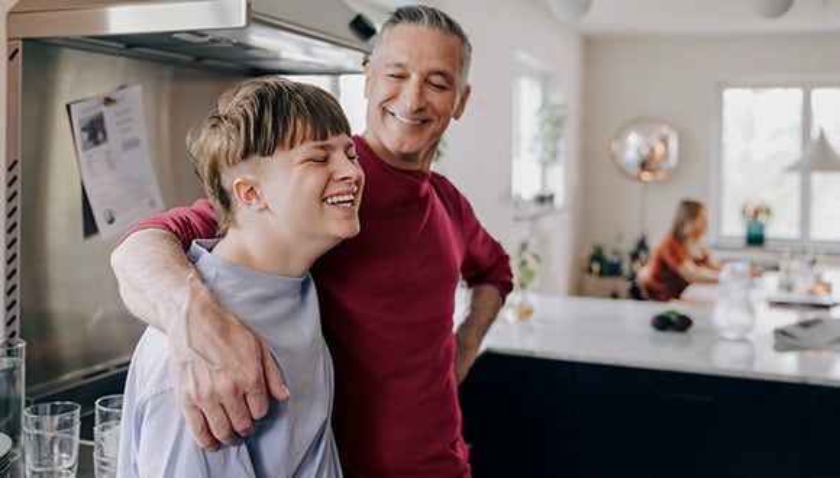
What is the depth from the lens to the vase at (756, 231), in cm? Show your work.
Opposite edges: (755, 219), (755, 246)
Real size parallel to the image plane ≈ 23.1 cm
Size in the image = 246 - 219 = 27 px
Focal length ≈ 860 px
Distance from the camera = focal length * real size / size in the image = 860 * 23.1 / 27 = 735.8 cm
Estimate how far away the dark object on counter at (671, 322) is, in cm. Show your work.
Opposite edges: (651, 319), (692, 322)
Real size parallel to the image plane ≈ 14.5 cm
Size in the image = sqrt((692 - 651)^2 + (322 - 319)^2) = 41 px
Distance from the camera = focal length * real size / size in the image = 860 * 14.5 / 41 = 304.1 cm
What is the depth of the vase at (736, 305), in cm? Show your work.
Opposite edges: (733, 261), (733, 340)
Real size parallel to the image plane ≈ 26.2 cm
Size in the image = 340 - 261 = 79 px
Distance from the camera = focal length * real size / size in the image = 860 * 26.2 / 79 = 285.2 cm
